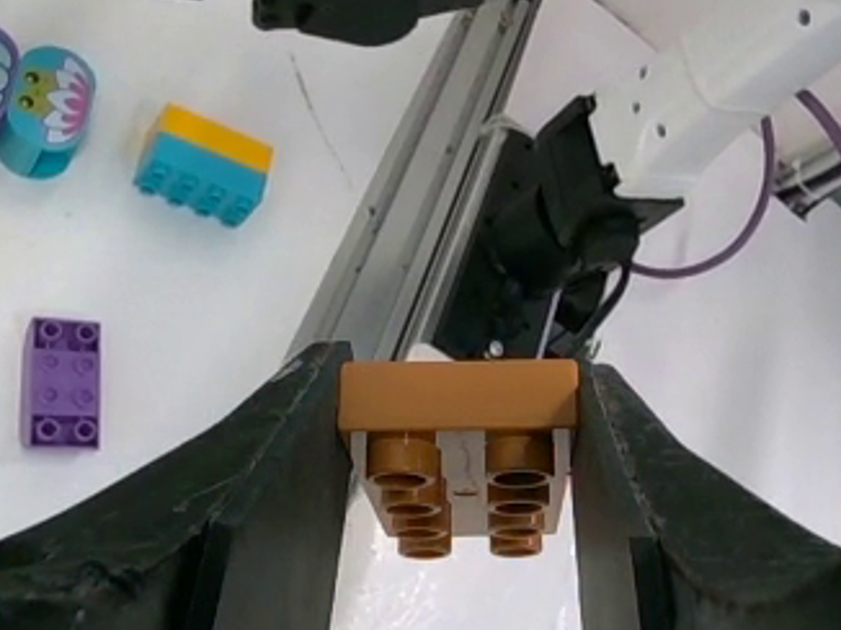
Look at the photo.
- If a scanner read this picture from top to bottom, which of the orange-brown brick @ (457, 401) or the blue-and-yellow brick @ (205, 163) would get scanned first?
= the blue-and-yellow brick
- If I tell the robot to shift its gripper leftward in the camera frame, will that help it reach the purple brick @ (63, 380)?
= yes
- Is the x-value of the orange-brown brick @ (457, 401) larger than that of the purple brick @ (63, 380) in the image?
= yes
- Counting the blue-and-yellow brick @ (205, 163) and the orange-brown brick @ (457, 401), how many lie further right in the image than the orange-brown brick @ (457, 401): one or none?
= none
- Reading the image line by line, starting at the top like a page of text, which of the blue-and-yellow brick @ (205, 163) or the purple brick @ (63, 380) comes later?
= the purple brick
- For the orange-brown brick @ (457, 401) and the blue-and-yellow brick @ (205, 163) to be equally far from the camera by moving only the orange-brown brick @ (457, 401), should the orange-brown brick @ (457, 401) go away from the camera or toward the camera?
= away from the camera
